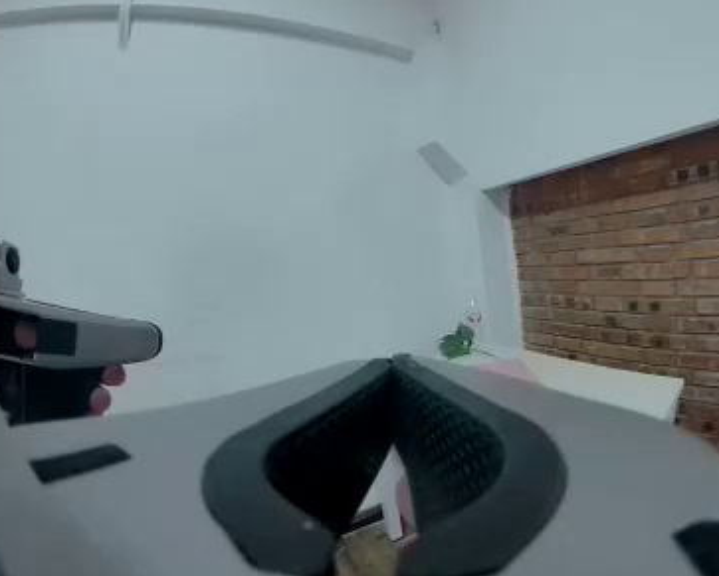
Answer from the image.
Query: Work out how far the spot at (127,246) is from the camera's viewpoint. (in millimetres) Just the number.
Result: 849
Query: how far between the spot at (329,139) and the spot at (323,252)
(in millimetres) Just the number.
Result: 451
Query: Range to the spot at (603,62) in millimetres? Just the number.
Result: 586
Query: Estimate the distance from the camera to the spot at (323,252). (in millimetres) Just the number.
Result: 1114
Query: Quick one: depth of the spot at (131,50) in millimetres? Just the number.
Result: 747
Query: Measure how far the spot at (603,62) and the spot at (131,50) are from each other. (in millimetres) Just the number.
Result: 1666
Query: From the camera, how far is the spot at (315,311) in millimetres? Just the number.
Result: 1116
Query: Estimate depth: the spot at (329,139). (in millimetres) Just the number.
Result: 1086
